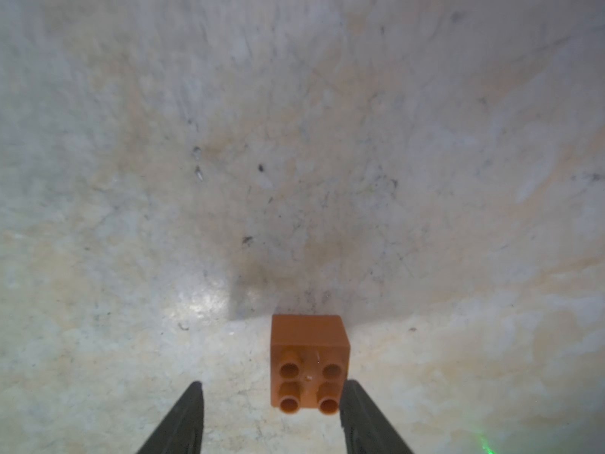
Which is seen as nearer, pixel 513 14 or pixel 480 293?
pixel 513 14

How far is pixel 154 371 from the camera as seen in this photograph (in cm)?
11.7

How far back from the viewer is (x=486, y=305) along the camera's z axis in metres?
0.118

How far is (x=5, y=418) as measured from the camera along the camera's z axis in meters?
0.120

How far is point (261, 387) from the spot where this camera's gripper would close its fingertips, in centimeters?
3.9

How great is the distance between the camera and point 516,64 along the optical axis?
0.094 metres

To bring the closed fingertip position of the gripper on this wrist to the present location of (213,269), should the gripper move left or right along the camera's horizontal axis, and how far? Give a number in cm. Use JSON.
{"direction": "left", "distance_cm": 2.9}

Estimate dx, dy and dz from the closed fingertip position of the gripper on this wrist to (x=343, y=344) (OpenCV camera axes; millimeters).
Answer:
(24, -14, 4)

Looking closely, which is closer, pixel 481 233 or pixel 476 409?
pixel 481 233

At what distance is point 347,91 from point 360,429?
0.326 ft

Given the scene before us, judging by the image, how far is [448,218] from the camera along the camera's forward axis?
106mm

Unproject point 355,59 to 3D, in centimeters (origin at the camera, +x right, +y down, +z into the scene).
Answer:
(1.7, -5.1, 8.9)

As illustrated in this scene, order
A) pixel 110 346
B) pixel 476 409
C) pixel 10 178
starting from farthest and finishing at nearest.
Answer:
pixel 476 409 > pixel 110 346 > pixel 10 178

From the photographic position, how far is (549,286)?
0.385 ft

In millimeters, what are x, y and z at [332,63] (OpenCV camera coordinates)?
(9, -50, 89)

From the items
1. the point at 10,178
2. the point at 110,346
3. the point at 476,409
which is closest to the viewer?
the point at 10,178

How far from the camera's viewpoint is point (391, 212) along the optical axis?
0.341ft

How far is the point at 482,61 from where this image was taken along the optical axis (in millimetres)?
93

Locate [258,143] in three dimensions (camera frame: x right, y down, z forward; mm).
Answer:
(-17, -28, 93)

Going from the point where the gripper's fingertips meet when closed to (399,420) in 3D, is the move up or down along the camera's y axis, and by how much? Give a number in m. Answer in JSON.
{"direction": "down", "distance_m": 0.039}

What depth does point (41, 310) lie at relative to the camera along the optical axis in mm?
104

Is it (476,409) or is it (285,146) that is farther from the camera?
(476,409)

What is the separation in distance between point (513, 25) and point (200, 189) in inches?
4.52

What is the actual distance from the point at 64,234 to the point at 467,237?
16.5 centimetres

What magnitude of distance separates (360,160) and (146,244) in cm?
9.1

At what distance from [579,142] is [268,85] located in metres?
0.111

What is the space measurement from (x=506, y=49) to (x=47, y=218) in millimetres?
177
